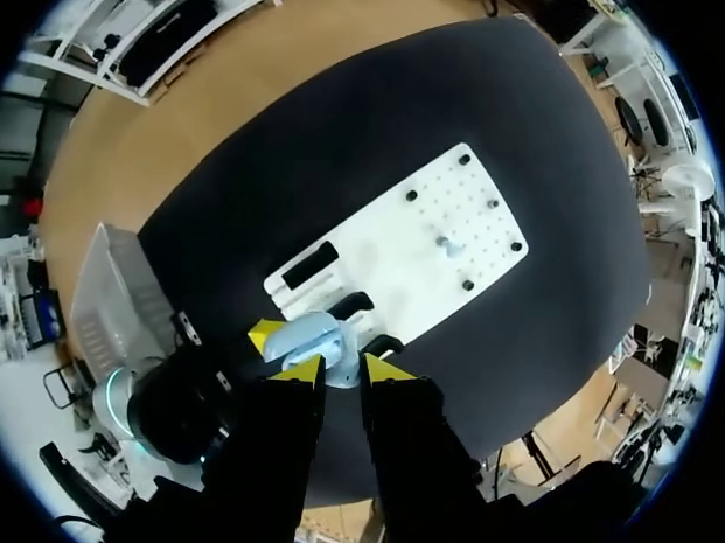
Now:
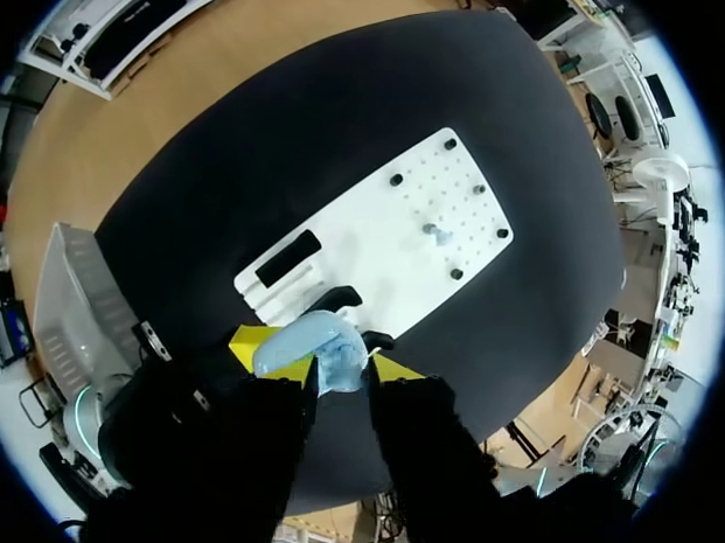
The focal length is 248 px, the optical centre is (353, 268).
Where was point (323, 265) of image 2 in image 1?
[343, 273]
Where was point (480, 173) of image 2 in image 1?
[495, 187]
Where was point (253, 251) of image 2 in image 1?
[280, 258]
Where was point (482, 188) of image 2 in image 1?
[496, 202]
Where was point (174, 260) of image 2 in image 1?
[210, 262]
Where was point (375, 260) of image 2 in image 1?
[390, 270]
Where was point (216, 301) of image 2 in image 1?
[245, 299]
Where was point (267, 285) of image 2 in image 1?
[292, 288]
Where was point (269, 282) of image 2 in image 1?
[293, 285]
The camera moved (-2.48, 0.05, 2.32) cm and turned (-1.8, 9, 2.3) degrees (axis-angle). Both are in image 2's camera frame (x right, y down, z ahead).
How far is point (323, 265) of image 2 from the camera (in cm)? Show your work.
In image 1: (343, 273)
Lens distortion: small
With the camera's turn undone = (343, 273) rotated by (1.8, -9, -2.3) degrees = (303, 266)
Shift in x = 303 - 323 = -20 px
Pixels from centre = 303 - 353 = -50 px
Depth = (focal length * move right - pixels from centre * move ahead) / shift = (248 * (-2.48) - (-50) * 2.32) / (-20) = (-615.04 - (-116)) / (-20) = -499.04 / (-20) = 25.0 cm
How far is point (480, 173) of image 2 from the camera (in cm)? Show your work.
In image 1: (495, 187)
Lens distortion: too large to triangulate
Depth by eye ≈ 24.9 cm
